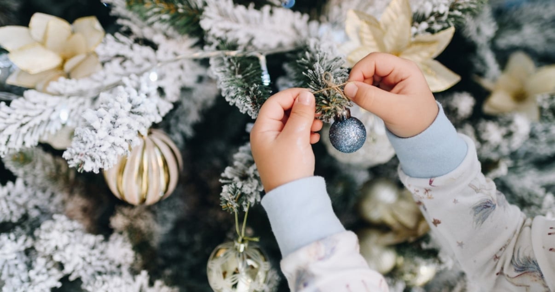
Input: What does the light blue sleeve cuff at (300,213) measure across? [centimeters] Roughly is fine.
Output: 6 centimeters
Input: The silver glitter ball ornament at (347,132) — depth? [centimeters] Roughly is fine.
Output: 36 centimeters
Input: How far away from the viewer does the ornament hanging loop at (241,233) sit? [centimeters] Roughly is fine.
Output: 51 centimeters
